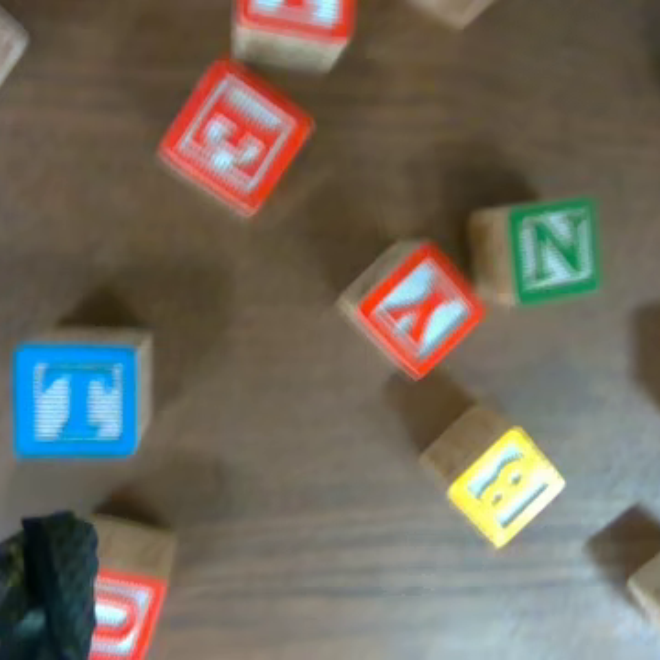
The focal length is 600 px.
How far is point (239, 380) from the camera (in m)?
0.201
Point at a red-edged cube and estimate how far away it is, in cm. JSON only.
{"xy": [292, 33], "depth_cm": 15.9}
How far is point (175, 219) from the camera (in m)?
0.188
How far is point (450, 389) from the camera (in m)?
0.218
